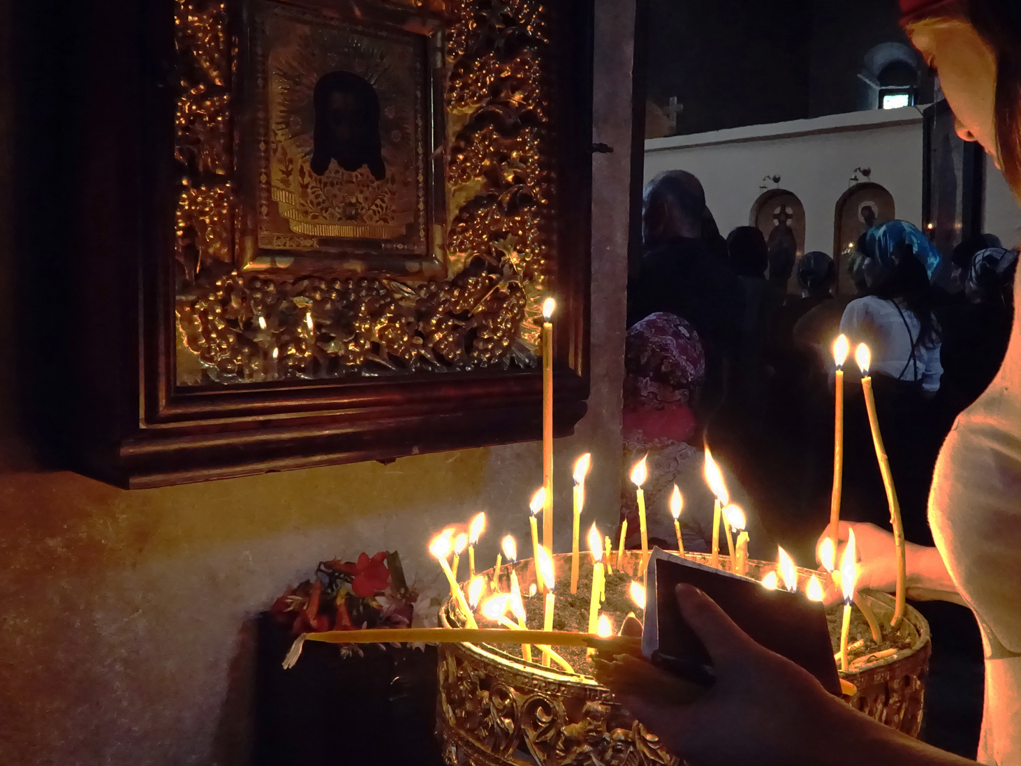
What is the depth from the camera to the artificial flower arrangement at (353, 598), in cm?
175.0
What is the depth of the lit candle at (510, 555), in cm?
132.8
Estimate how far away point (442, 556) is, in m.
1.245
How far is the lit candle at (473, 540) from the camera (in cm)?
129.1
